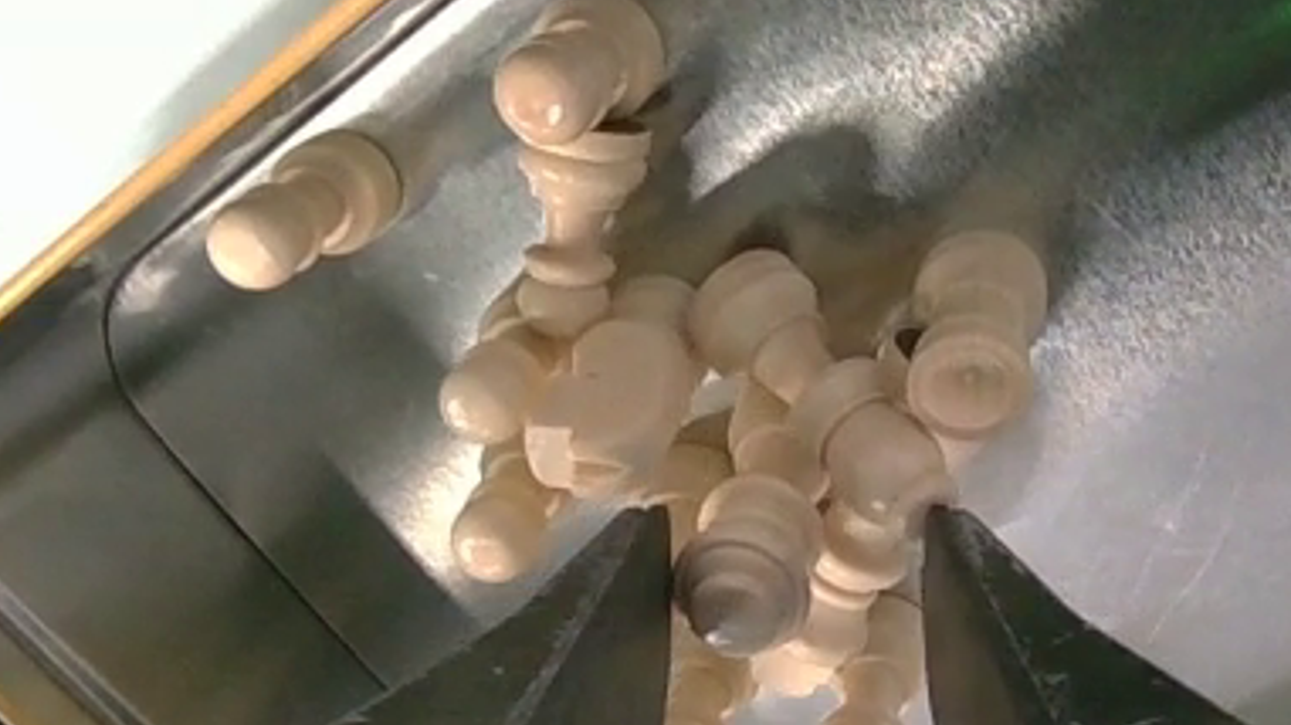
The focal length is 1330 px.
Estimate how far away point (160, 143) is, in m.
0.190
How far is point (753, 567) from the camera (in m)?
0.144
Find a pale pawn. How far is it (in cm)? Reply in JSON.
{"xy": [333, 194], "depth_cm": 16.8}
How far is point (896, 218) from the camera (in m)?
0.172
